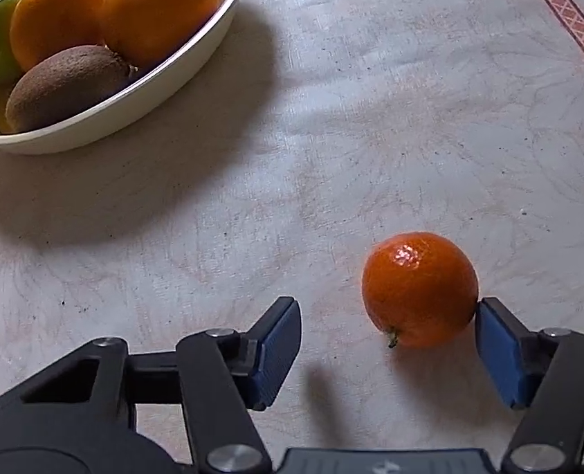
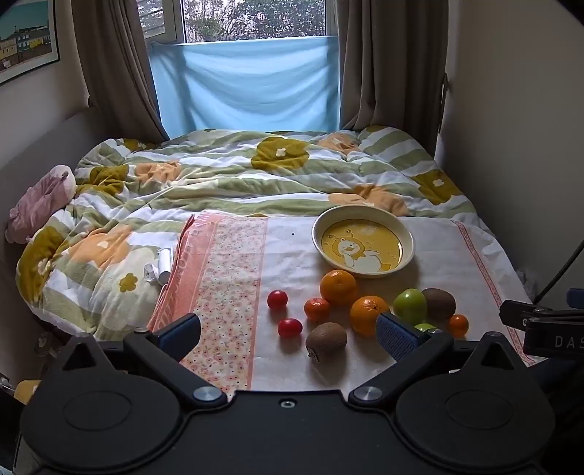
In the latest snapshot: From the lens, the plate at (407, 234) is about fifty-one centimetres away.
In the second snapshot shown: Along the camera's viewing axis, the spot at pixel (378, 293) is forty-five centimetres out.
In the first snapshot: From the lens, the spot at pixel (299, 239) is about twenty centimetres away.
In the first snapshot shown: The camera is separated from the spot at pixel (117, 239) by twenty-two centimetres.
